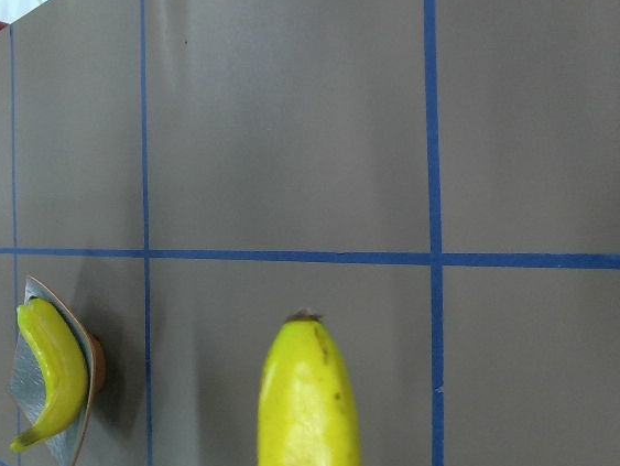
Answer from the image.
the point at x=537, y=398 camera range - 14.1 inches
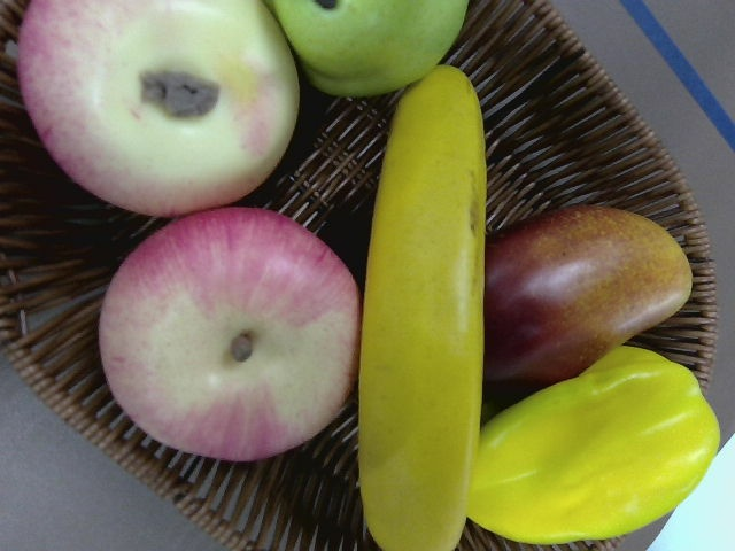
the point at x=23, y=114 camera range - 7.2 inches
